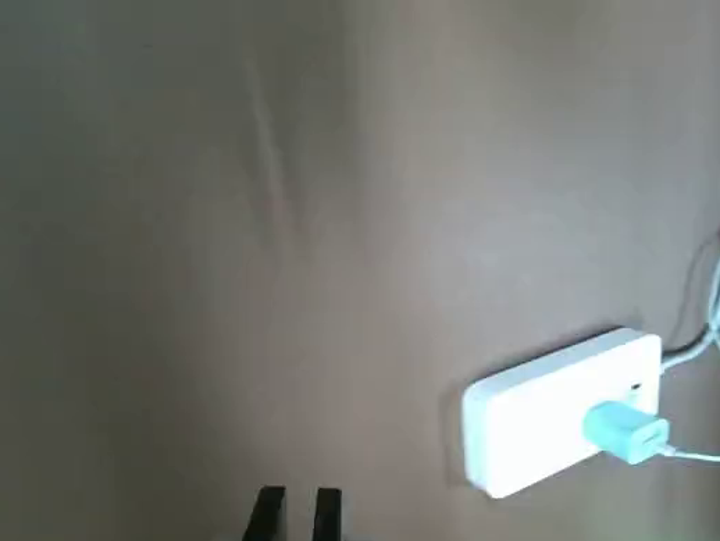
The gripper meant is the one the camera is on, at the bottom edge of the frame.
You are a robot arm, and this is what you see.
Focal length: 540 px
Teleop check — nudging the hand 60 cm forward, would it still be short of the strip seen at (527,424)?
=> no
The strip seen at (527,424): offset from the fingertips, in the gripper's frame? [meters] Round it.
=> right 0.14 m, then down 0.04 m, then forward 0.23 m
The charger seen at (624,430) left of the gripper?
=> no
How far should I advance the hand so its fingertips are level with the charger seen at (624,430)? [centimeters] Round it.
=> 24 cm
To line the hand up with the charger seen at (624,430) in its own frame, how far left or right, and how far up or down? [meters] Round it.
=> right 0.22 m, then down 0.04 m
